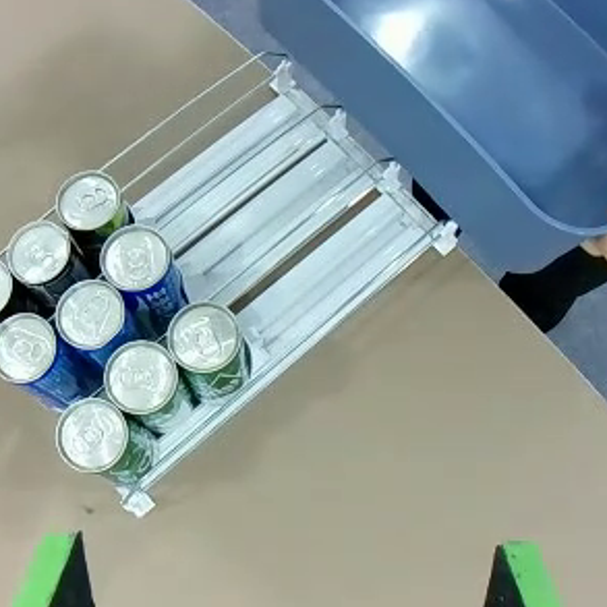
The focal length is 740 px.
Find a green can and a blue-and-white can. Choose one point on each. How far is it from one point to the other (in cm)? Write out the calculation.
Green can: at (206, 340), depth ~ 51.6 cm
Blue-and-white can: at (141, 268), depth ~ 52.9 cm
Gap in the image plane ~ 7.1 cm
Depth gap = 52.9 - 51.6 = 1.3 cm
Total distance = sqrt(gap in the image plane**2 + depth gap**2) = sqrt(7.1**2 + 1.3**2) = 7.2 cm
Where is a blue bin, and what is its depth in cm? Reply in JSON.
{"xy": [496, 38], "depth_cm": 48.2}
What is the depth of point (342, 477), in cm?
63.3
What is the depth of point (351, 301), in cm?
66.2
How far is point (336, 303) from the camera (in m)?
0.662
